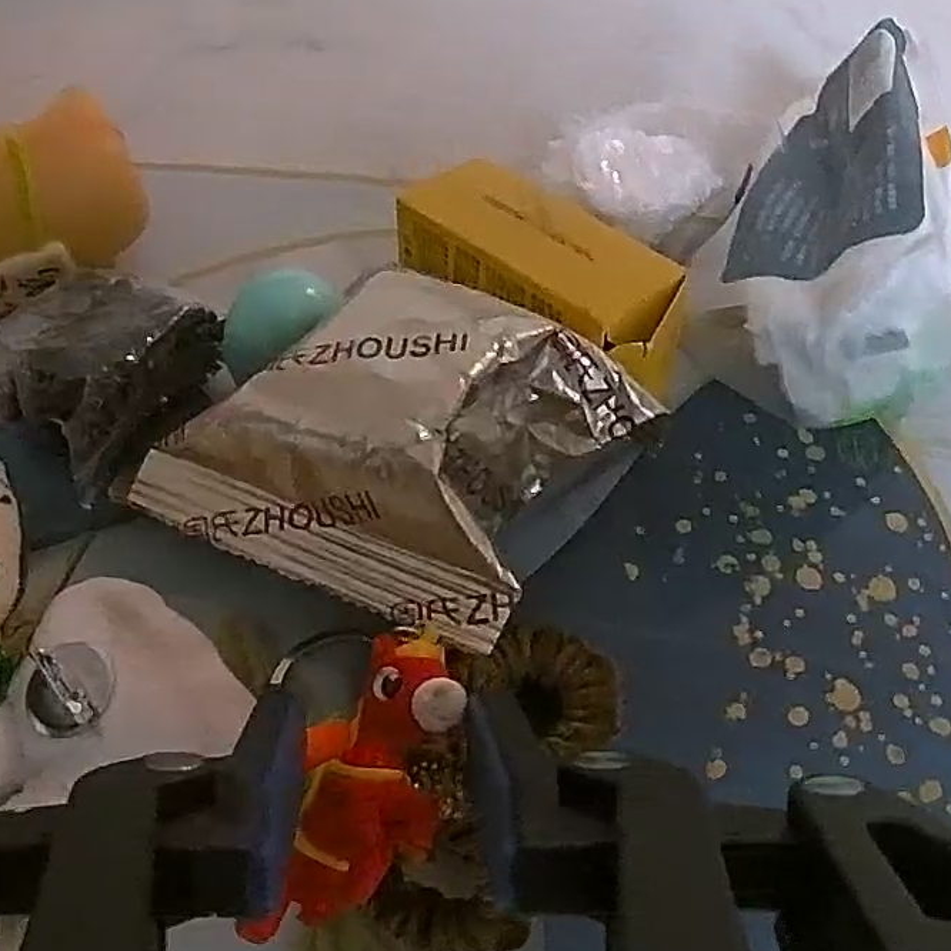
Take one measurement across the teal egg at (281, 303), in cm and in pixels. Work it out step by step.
Actual size ≈ 2.7 cm
Edge pixels: (223, 353), (315, 275)
Size in pixels = √((315 − 223)² + (353 − 275)²) = 121 px
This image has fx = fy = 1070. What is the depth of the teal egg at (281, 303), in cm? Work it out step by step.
Depth = focal length × actual size / size in pixels = 1070 × 2.7 / 121 = 23.9 cm
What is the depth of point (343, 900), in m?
0.14
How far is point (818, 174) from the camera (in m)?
0.24
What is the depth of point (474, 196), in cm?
25.8
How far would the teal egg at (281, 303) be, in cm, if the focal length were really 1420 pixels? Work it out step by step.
Depth = focal length × actual size / size in pixels = 1420 × 2.7 / 121 = 31.7 cm
